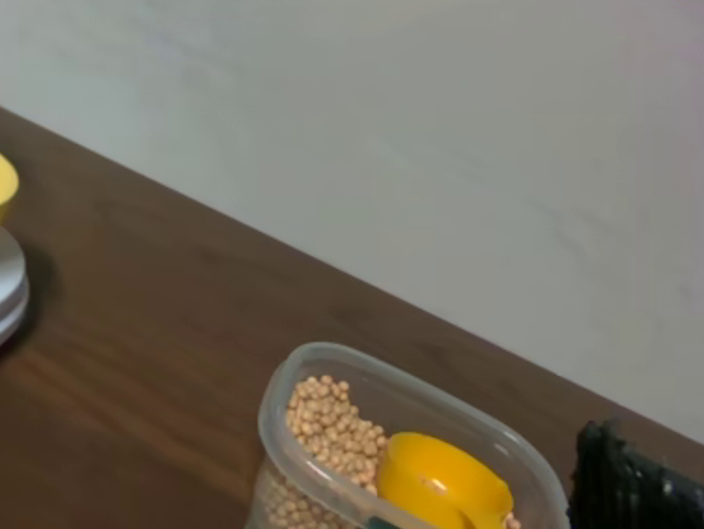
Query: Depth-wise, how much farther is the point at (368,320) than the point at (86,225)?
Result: about 0.080 meters
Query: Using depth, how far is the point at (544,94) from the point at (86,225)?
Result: about 0.404 meters
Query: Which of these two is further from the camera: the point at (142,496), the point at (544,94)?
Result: the point at (544,94)
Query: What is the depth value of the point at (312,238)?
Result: about 0.625 meters
